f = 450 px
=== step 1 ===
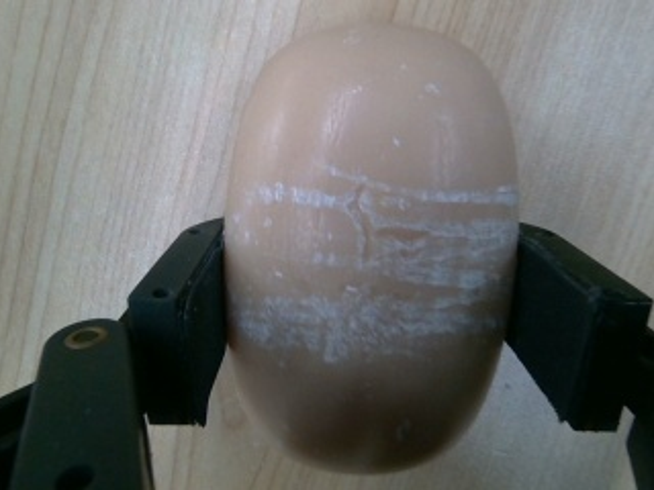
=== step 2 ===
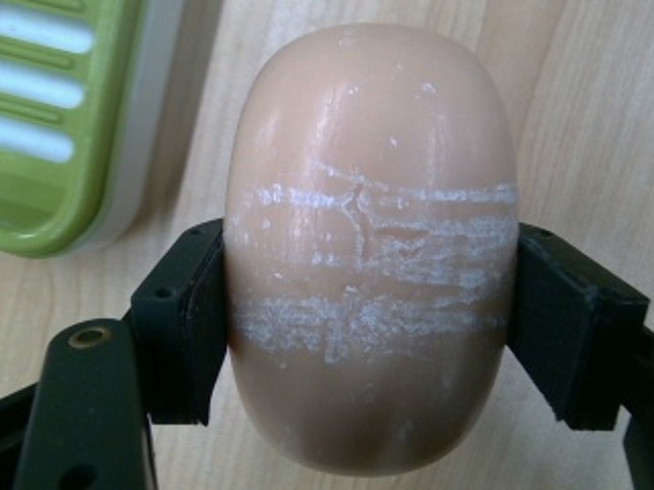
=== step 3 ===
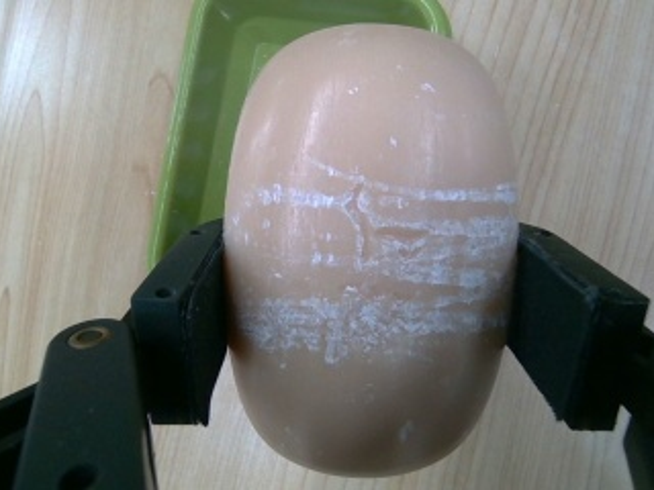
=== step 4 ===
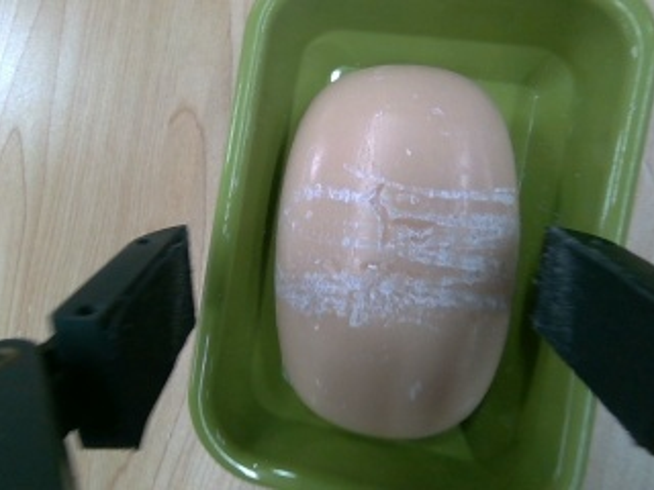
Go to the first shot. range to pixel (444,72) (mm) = 73
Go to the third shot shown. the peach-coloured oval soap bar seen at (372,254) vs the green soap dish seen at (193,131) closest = peach-coloured oval soap bar
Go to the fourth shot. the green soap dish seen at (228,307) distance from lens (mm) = 110
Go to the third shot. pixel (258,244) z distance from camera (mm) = 74
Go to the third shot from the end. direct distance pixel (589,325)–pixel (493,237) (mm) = 19
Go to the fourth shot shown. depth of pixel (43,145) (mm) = 153
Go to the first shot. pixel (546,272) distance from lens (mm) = 75
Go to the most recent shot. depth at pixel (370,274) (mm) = 99
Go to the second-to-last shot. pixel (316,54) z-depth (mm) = 75
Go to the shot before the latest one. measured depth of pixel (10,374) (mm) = 216
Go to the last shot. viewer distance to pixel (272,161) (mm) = 118
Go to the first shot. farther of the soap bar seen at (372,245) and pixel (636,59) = pixel (636,59)
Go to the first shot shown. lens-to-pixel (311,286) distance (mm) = 70
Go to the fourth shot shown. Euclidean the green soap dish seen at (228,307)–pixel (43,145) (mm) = 100
